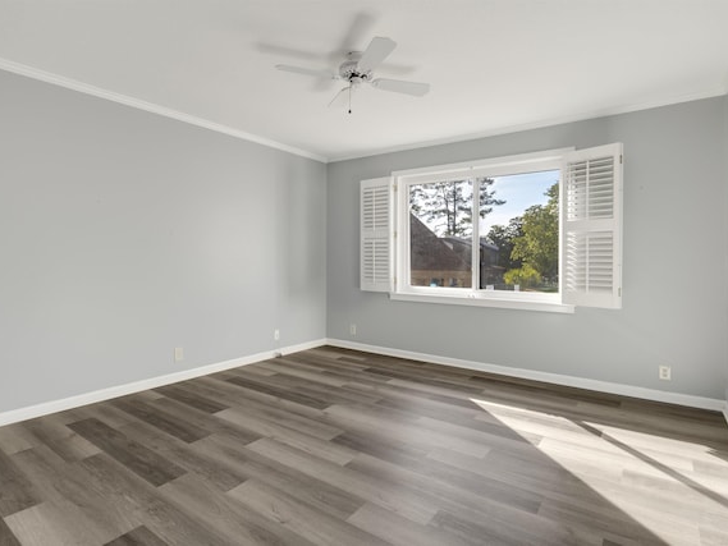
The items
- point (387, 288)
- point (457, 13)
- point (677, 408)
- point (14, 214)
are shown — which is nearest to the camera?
point (457, 13)

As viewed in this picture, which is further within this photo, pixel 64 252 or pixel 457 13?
pixel 64 252

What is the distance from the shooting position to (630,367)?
3719 millimetres

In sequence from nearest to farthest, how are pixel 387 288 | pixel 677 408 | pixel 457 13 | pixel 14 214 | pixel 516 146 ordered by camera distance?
pixel 457 13, pixel 14 214, pixel 677 408, pixel 516 146, pixel 387 288

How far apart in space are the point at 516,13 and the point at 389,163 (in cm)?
292

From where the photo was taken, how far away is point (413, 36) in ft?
8.39

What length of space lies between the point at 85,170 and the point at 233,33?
5.74ft

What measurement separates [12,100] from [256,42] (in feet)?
6.09

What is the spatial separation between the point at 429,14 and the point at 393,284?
124 inches

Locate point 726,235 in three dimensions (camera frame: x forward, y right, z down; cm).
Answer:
(332, 281, -29)

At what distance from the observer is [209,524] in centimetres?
186

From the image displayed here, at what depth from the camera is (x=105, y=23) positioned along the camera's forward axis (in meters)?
2.39

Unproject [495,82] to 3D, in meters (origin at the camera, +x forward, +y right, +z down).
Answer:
(3.20, 1.00, -1.45)

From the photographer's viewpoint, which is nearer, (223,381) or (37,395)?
(37,395)

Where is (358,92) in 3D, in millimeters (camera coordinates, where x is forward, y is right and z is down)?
(3385, -44, -1464)

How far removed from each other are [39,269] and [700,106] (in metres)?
5.27

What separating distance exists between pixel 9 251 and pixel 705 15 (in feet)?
15.2

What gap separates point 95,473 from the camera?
2271 millimetres

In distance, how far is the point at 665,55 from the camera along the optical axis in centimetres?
283

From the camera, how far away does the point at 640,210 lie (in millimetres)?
3650

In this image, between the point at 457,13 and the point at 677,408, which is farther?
the point at 677,408

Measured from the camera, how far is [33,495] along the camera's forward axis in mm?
2056

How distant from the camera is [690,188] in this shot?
3.46 meters
